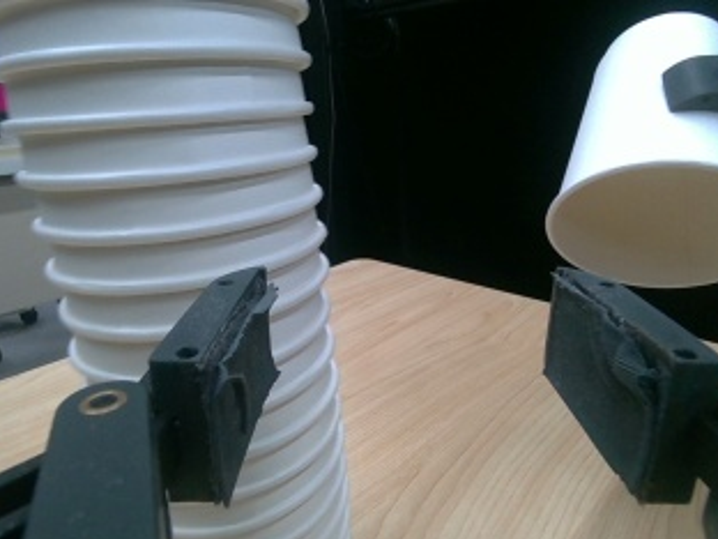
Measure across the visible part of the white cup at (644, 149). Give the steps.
Real span ~ 12.1 cm
Opposite edges: (609, 50), (693, 284)
Span in pixels = sqrt((693 - 609)**2 + (284 - 50)**2) = 249 px
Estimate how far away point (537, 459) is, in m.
0.30
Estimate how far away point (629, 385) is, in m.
0.07
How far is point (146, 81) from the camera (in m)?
0.12
